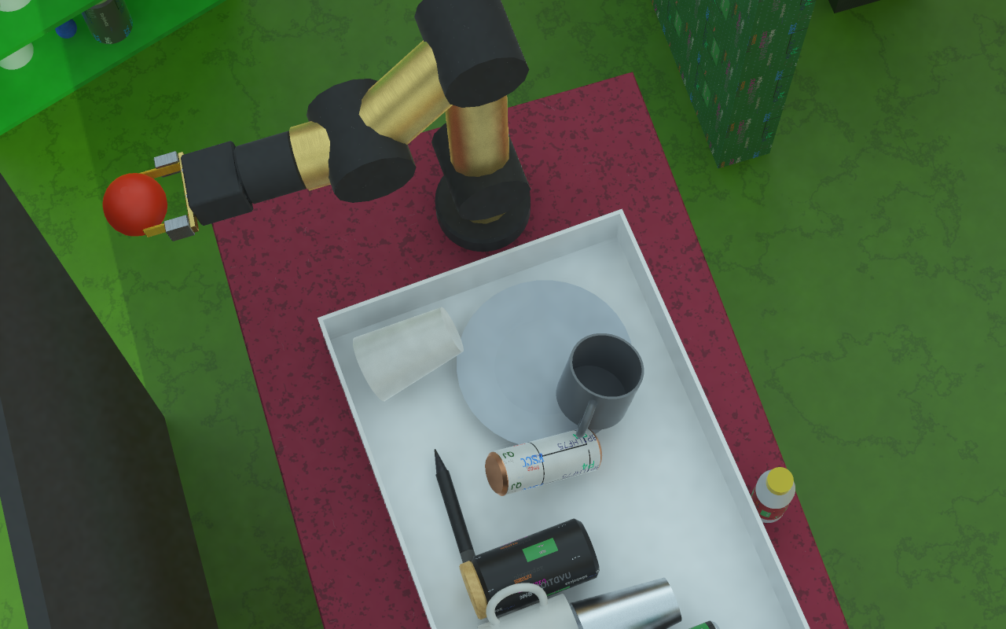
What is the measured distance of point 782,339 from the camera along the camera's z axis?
296.3cm

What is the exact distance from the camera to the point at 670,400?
82.20 inches

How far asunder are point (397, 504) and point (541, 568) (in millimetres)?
211

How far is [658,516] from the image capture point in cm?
203.6

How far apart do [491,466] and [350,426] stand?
0.685 ft

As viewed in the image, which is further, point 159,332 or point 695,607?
point 159,332

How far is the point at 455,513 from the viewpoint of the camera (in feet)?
6.64

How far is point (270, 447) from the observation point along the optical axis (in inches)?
114.34

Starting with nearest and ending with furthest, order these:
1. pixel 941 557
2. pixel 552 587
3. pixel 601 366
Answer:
pixel 552 587 < pixel 601 366 < pixel 941 557

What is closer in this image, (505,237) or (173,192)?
(505,237)

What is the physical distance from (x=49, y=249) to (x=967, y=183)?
66.08 inches

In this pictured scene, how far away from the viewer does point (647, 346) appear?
2113 mm

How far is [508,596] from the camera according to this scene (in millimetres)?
1941

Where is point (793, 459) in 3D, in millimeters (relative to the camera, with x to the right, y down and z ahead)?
(496, 247, 2885)

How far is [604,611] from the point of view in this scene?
1.92 m

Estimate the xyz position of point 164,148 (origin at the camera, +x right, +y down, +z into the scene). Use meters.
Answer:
(-0.622, -0.306, 3.109)

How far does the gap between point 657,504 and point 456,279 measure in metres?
0.37
